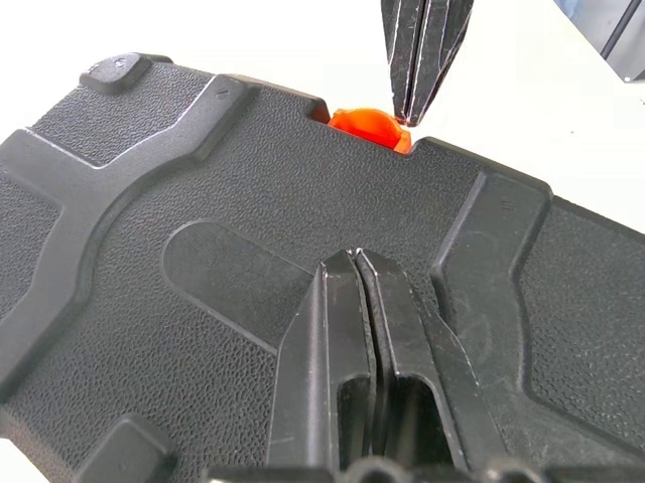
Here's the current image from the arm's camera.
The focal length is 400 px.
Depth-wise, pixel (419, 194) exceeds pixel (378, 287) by 4.2 cm.
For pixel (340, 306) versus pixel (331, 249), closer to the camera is pixel (340, 306).
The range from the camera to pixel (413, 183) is 12.2 cm.
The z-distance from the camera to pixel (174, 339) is 10.4 cm.
